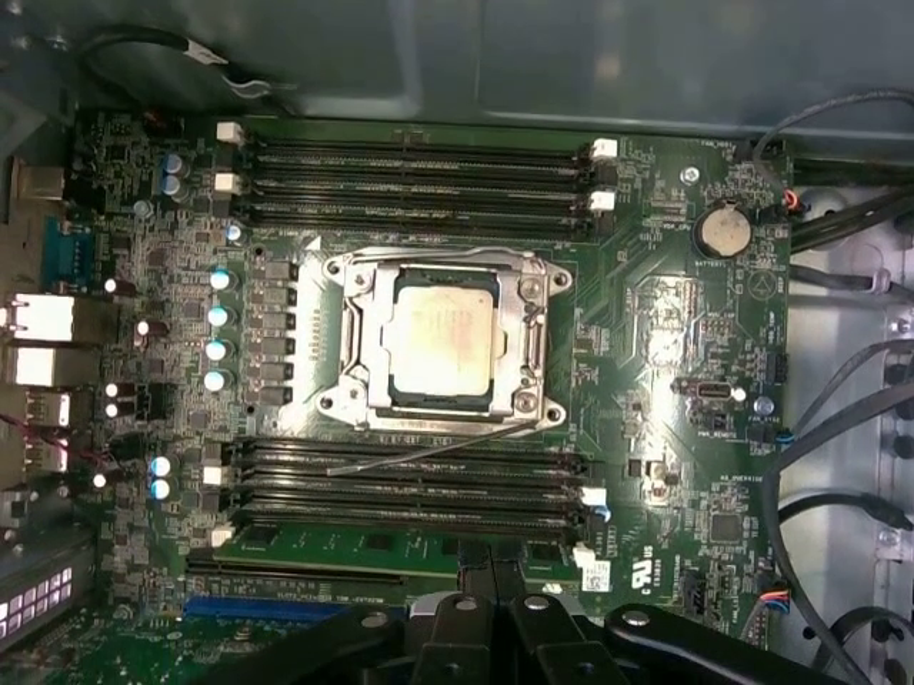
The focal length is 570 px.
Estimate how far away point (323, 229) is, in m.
0.234
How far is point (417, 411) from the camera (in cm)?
23.0
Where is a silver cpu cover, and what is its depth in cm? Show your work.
Pixel: (443, 348)
Opposite edges: (343, 335), (545, 344)
Size in pixels = sqrt((545 - 343)^2 + (344 - 335)^2) = 202 px
Real size: about 8.2 cm
Depth = focal length * real size / size in pixels = 570 * 8.2 / 202 = 23.1 cm
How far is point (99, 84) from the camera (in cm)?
19.8
